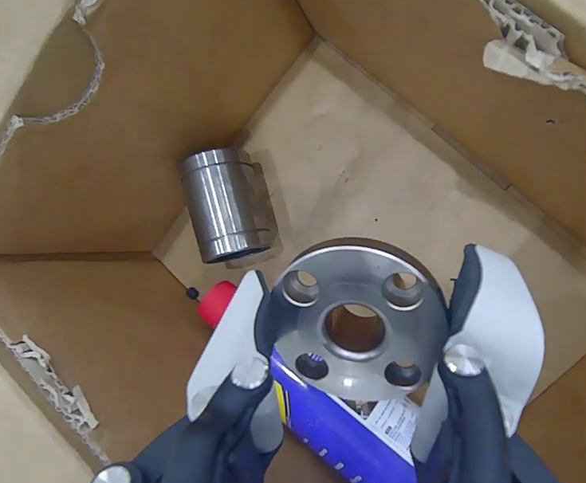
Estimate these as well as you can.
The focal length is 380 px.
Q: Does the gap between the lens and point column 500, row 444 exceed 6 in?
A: Nope
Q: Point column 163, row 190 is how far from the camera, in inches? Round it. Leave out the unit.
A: 11
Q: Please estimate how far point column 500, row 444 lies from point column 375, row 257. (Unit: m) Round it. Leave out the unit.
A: 0.06
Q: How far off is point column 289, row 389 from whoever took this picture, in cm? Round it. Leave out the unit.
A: 22
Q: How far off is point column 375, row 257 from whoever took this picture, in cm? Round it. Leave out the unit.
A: 11
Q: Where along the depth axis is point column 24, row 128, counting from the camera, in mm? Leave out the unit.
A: 188
